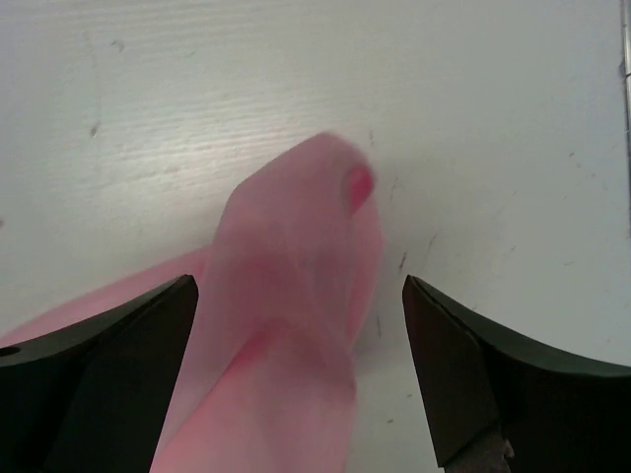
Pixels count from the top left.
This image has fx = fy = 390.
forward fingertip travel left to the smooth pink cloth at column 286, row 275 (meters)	0.048
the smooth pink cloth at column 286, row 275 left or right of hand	left
